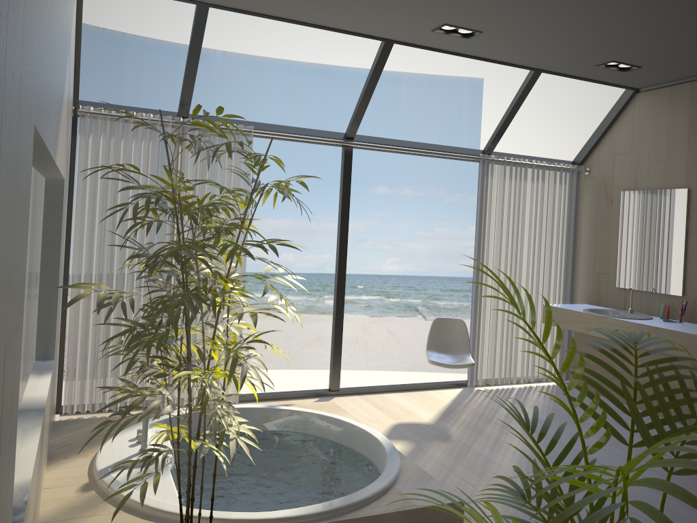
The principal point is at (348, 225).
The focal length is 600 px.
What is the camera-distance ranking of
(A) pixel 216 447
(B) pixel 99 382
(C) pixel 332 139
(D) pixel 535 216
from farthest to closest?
(D) pixel 535 216 > (C) pixel 332 139 > (B) pixel 99 382 > (A) pixel 216 447

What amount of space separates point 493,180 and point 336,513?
3.54 meters

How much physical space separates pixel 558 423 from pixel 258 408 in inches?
88.5

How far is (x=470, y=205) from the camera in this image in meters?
16.0

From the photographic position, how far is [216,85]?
14.7m

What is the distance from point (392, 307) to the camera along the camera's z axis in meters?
15.8

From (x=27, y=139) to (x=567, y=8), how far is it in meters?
3.32

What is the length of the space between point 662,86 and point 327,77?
1116 cm

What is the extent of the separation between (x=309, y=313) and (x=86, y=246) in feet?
37.9

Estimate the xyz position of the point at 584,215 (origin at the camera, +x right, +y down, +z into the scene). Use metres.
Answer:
(2.30, -0.10, 5.87)

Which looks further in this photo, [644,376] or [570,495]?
[644,376]

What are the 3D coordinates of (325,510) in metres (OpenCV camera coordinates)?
(-0.10, 1.23, 2.61)

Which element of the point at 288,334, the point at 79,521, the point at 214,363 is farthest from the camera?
the point at 288,334

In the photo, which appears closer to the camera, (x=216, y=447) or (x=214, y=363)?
(x=216, y=447)

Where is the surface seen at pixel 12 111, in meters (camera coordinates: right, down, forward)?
(-0.48, -0.16, 0.85)

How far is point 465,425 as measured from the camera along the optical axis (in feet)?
14.3

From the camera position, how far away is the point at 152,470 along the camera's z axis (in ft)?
9.63

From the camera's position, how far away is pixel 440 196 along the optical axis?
15.9m

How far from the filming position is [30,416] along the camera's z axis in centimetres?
233

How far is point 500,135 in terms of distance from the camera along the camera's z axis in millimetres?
5364

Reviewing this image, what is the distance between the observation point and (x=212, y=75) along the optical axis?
48.2 ft

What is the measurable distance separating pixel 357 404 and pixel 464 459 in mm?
1204
